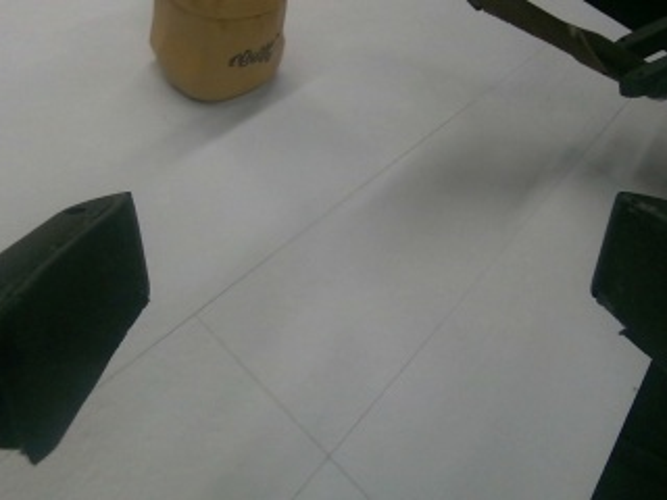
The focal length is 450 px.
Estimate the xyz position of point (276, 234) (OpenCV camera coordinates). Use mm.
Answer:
(-32, -9, 258)

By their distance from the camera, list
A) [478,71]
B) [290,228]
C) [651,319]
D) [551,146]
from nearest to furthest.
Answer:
[651,319], [290,228], [551,146], [478,71]

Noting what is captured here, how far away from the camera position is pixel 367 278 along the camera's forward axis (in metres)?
0.256

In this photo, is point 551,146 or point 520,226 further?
point 551,146

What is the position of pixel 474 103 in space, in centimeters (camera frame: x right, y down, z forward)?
(11.3, -11.8, 36.1)

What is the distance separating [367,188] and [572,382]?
164mm

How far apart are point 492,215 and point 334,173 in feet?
0.361

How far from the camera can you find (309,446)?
0.666 feet

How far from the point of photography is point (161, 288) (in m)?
0.226

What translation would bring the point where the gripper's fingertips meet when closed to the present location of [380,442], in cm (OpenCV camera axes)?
(1.5, 9.5, 10.3)

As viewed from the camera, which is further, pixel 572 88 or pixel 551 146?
pixel 572 88

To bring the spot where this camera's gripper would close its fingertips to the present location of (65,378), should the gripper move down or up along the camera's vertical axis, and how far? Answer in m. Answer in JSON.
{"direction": "down", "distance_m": 0.023}

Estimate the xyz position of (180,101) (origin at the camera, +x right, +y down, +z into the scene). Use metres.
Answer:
(-0.099, -0.096, 0.294)

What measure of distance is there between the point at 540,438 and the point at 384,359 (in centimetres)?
9.0

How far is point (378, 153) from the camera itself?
0.309 m

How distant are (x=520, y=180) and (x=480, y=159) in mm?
32

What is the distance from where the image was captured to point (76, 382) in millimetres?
68

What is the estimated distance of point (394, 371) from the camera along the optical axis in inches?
9.07

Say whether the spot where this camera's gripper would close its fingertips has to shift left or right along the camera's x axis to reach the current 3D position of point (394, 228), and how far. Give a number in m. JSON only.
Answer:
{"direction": "right", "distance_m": 0.031}

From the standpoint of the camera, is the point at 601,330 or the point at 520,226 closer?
the point at 601,330

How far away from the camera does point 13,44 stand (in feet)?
0.942

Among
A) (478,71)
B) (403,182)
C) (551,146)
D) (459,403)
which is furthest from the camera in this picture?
(478,71)

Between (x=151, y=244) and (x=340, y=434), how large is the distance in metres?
0.135

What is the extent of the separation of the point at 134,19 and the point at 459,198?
0.863 ft

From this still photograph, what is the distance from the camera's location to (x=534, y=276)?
0.283 meters

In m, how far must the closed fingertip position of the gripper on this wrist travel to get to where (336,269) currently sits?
0.147

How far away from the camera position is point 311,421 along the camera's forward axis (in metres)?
0.209
